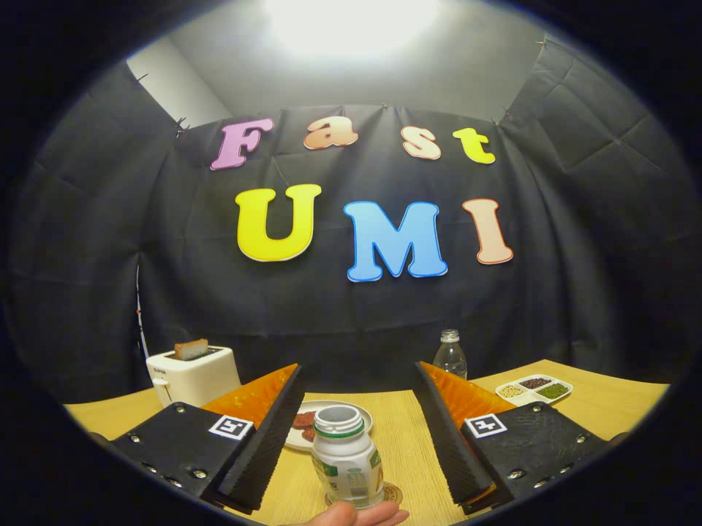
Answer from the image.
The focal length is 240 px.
Operator: If you measured from the camera, would the plate at 293,437 or the spot at 242,237 be closer?
Robot: plate at 293,437
Operator: How far are the plate at 293,437 and the white toaster at 194,375 from each other in cm? Number only.
Robot: 21.1
Operator: Looking at this photo, what's the depth of the white toaster at 194,375 in cm? Number only.
Robot: 30.5
Operator: What is the depth value of the spot at 406,203 in cm? Number only.
Robot: 82.3
Operator: farther from camera: the wooden table at 400,438 or the spot at 382,305?
Robot: spot at 382,305
Operator: How far does the camera sit from the spot at 360,145 in cm? Number only.
Robot: 89.0
Operator: Which object has the greater depth, the spot at 262,178 or the spot at 472,331?
Robot: spot at 262,178
Operator: For this image, is the spot at 182,264 less than 130 centimetres away from the camera?
Robot: yes
